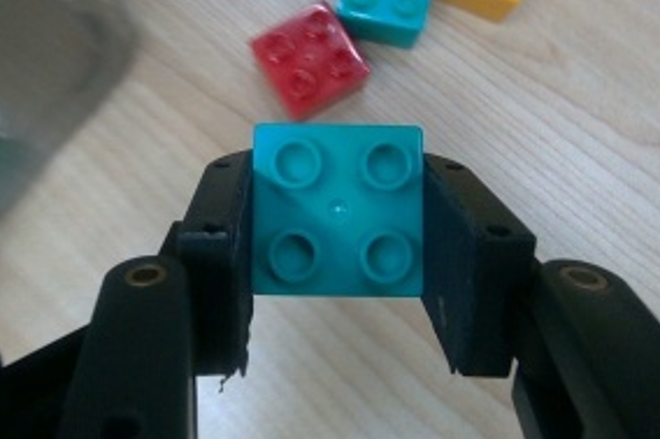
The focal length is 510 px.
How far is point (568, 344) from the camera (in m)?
0.060
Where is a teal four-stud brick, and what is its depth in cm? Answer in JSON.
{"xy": [335, 173], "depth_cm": 9.7}
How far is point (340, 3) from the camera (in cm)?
17.8
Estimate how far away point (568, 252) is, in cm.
18.1
